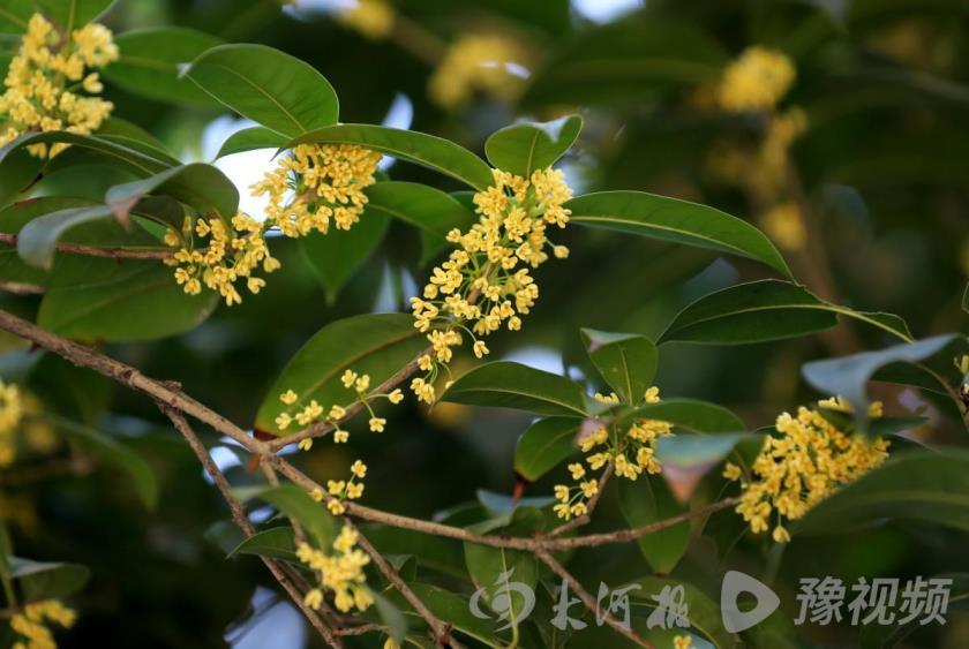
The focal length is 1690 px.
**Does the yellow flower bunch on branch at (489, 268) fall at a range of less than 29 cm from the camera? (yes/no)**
No.

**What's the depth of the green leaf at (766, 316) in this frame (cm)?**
59.0

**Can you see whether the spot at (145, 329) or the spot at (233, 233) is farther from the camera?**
spot at (145, 329)

